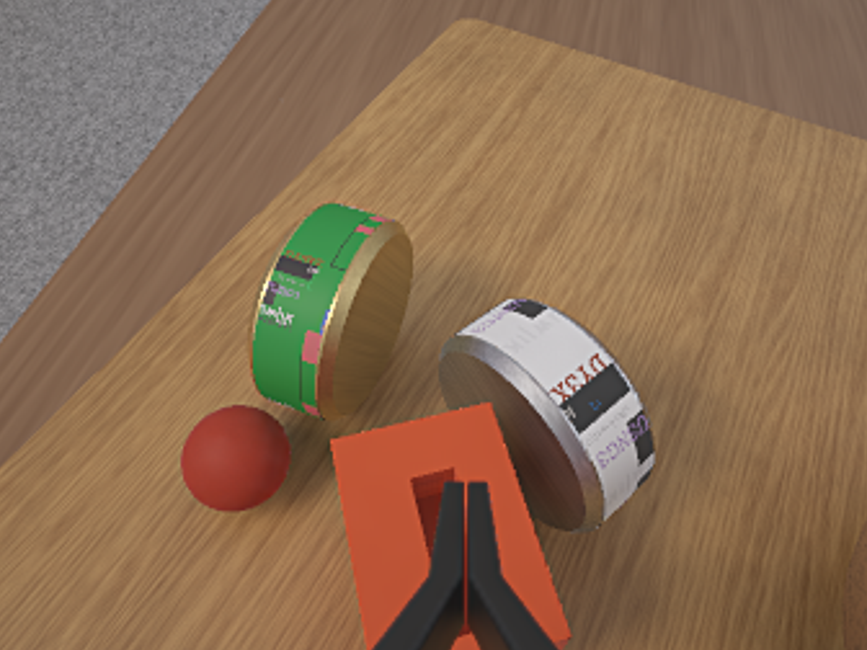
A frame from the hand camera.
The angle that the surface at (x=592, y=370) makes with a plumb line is 74°.
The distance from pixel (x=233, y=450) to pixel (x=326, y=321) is 59 millimeters.
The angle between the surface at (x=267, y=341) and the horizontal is 57°.
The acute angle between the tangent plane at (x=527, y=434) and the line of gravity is 0°.
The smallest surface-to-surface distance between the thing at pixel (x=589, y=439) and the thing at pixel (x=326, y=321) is 30 millimeters.
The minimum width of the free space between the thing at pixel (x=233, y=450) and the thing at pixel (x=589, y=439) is 62 millimeters.
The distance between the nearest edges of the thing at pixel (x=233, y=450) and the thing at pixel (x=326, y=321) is 4 millimeters.
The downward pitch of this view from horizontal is 55°.
